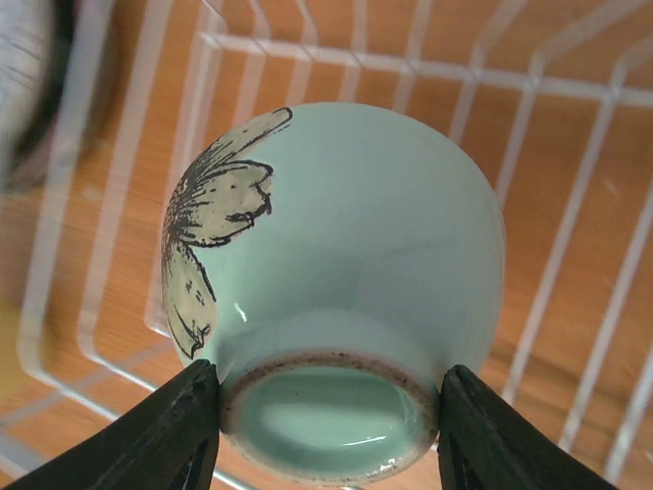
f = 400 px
Which object has the greater depth, point <315, 124> or point <291, 58>? Answer: point <291, 58>
State how much farther from the camera point <606, 310> is than point <253, 194>. Answer in centimeters. Round it. Answer: 9 centimeters
what depth is point <191, 38> at
Answer in centimeters. Round it. Answer: 27 centimeters
What is the distance between the camera and point <249, 218>, in centimeters? Round it. Answer: 10 centimeters
Depth of point <152, 35> from the viewer, in centimeters? Round it. Answer: 28 centimeters
how far between point <191, 38> and point <249, 218>
Answer in centimeters. Round it. Answer: 23 centimeters
Tell me the distance between point <253, 194> and point <291, 58>. Answer in centimeters. Round it. Answer: 18 centimeters
